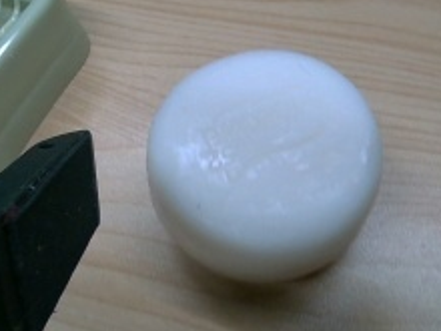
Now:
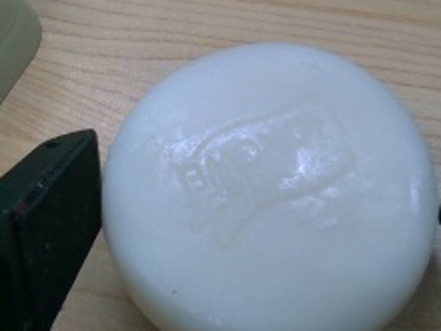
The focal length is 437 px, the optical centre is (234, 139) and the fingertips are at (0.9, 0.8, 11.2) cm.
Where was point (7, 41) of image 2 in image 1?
[66, 50]
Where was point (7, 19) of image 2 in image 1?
[67, 34]
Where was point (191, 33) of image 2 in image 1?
[208, 48]
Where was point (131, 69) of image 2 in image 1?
[160, 74]
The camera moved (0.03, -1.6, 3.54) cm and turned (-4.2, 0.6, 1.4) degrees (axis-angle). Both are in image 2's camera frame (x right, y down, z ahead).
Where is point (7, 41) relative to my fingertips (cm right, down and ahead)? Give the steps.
Match in image 1: (66, 50)
Lens distortion: small
Corrected for the turn = (66, 50) rotated by (4.2, -0.6, -1.4) degrees = (55, 20)
Disparity in x = 55 - 7 = 48 px
Pixels from centre = 55 - 234 = -179 px
Depth = (focal length * move right - pixels from centre * move ahead) / disparity = (437 * 0.03 - (-179) * 3.54) / 48 = (13.11 - (-633.66)) / 48 = 646.77 / 48 = 13.5 cm
Right of the camera = (x - centre x) * depth / focal length = (7 - 234) * 13.5 / 437 = -7.0 cm
Down from the camera = (y - centre y) * depth / focal length = (41 - 139) * 13.5 / 437 = -3.0 cm
From the fingertips = (right, down, depth) - fingertips = (-7.0, -3.0, 13.5) - (0.9, 0.8, 11.2) = (-7.9, -3.8, 2.3) cm
Between the fingers? no
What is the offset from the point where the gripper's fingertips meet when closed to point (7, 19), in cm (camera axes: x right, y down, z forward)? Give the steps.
Match in image 1: (67, 34)
Lens distortion: small
Corrected for the turn = (67, 34) rotated by (4.2, -0.6, -1.4) degrees = (55, 3)
Disparity in x = 55 - 7 = 48 px
Pixels from centre = 55 - 234 = -179 px
Depth = (focal length * move right - pixels from centre * move ahead) / disparity = (437 * 0.03 - (-179) * 3.54) / 48 = (13.11 - (-633.66)) / 48 = 646.77 / 48 = 13.5 cm
Right of the camera = (x - centre x) * depth / focal length = (7 - 234) * 13.5 / 437 = -7.0 cm
Down from the camera = (y - centre y) * depth / focal length = (19 - 139) * 13.5 / 437 = -3.7 cm
From the fingertips = (right, down, depth) - fingertips = (-7.0, -3.7, 13.5) - (0.9, 0.8, 11.2) = (-7.9, -4.5, 2.3) cm
Between the fingers? no
